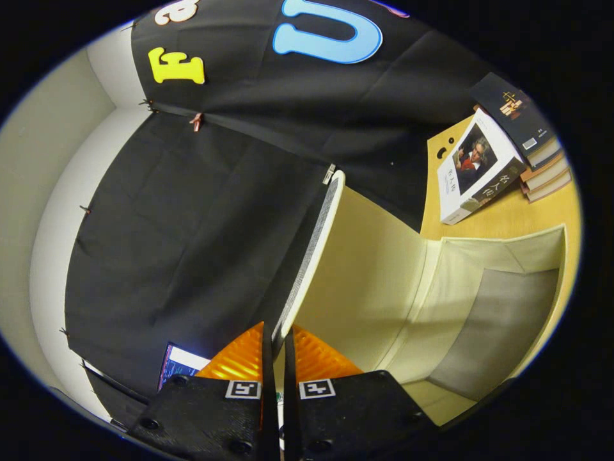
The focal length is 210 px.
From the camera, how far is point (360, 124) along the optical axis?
0.680 metres

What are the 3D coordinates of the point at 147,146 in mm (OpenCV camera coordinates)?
(-905, -589, 868)

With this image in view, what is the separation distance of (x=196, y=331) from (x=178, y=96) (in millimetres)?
1367

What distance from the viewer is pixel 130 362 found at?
538 millimetres

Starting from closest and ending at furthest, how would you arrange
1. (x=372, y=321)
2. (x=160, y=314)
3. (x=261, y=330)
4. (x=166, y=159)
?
(x=261, y=330), (x=372, y=321), (x=160, y=314), (x=166, y=159)

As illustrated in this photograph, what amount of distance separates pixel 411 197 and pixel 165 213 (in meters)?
1.130

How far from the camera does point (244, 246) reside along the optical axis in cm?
80.4

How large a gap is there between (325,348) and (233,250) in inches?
29.73

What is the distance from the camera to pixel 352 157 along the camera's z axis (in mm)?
868

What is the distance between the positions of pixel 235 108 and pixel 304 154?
423 millimetres

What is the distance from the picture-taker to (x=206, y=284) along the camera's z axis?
0.740 metres

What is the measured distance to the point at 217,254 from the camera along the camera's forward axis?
0.778 meters

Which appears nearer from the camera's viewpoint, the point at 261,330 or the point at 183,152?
the point at 261,330

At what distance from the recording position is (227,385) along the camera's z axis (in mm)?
56

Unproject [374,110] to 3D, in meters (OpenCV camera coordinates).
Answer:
(0.248, -0.474, 0.588)

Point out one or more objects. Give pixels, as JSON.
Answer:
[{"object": "storage box", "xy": [479, 301]}, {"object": "desk", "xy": [504, 218]}]

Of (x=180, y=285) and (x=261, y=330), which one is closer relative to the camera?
(x=261, y=330)

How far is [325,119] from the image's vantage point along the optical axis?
0.718 m
